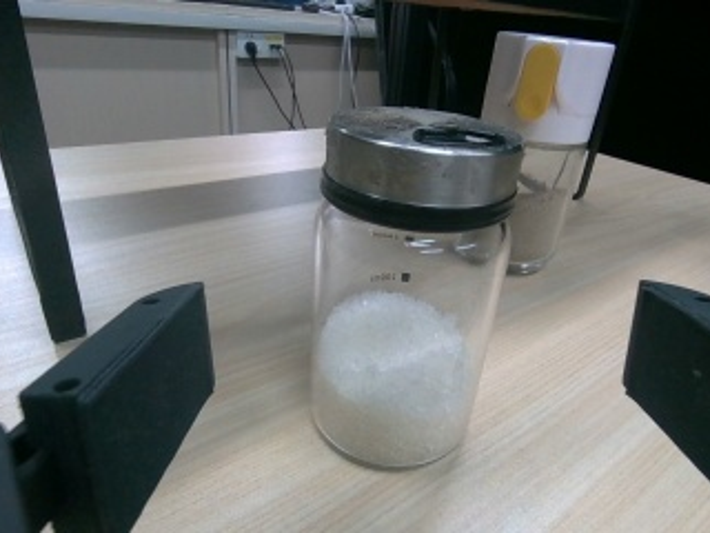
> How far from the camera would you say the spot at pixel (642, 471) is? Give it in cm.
16.4 centimetres
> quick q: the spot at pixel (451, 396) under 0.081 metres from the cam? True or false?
false
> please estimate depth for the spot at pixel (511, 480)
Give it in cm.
15.9 centimetres
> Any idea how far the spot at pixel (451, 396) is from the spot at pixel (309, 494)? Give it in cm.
5.4 centimetres
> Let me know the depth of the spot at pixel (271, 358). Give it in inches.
8.1 inches
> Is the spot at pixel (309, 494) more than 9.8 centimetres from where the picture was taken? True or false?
true
